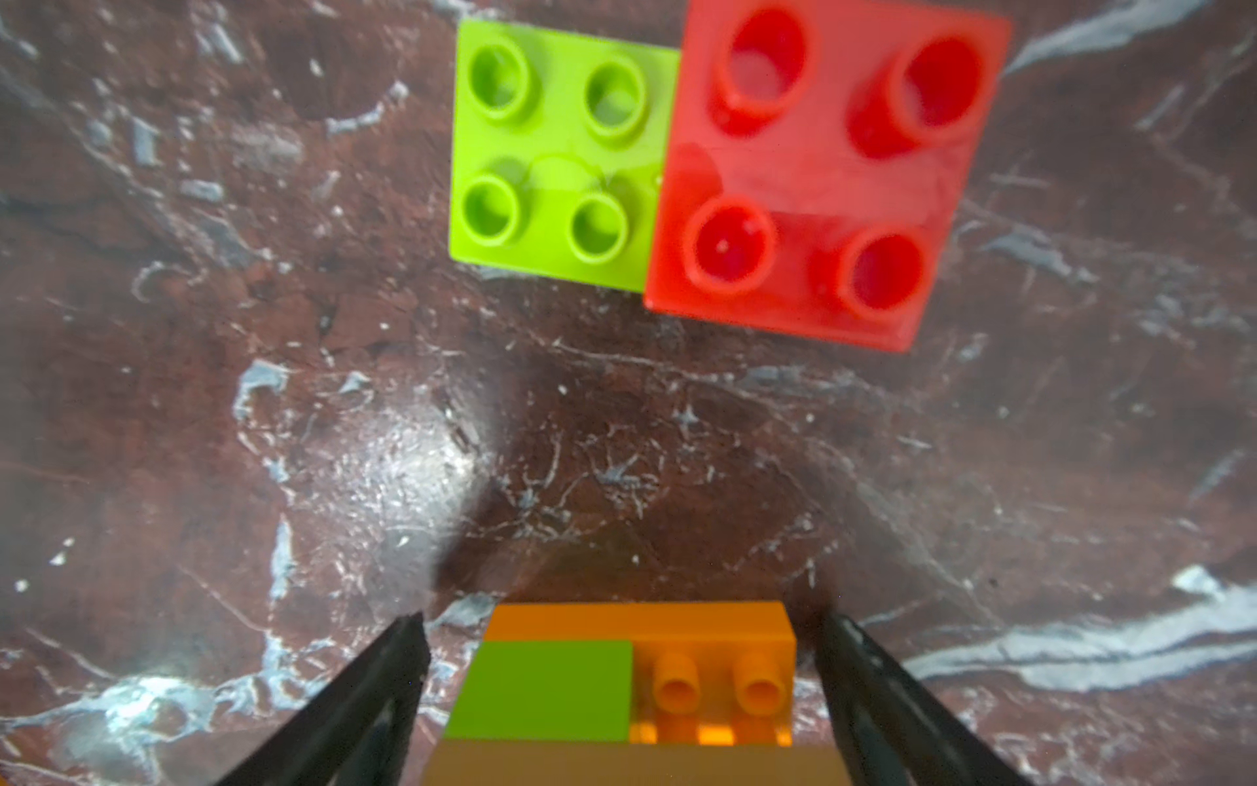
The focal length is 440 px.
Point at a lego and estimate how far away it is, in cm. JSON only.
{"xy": [835, 99], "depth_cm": 4.6}
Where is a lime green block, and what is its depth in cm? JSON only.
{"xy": [539, 689], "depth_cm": 7.8}
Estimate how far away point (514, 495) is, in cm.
9.3
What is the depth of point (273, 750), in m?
0.06
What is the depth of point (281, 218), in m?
0.08
